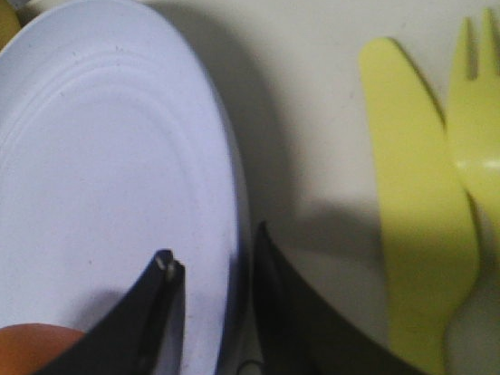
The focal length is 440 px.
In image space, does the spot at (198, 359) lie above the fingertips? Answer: No.
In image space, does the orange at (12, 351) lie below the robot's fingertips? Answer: Yes.
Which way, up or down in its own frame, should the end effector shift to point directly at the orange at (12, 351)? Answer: Go down.
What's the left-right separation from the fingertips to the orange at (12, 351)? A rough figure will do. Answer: Close to 6 centimeters left.
